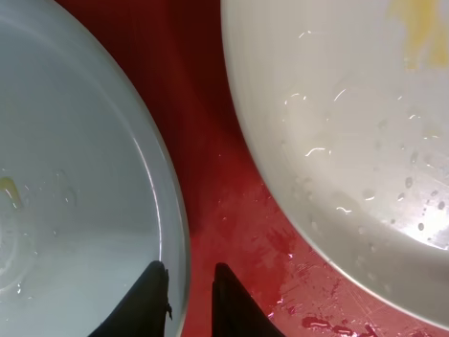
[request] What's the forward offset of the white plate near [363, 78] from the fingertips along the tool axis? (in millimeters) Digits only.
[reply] 24
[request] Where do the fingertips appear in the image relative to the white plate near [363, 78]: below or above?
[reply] below
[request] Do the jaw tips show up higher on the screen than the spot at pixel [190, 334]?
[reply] yes
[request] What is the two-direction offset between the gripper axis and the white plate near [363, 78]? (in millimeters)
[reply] 53 right, then 56 up
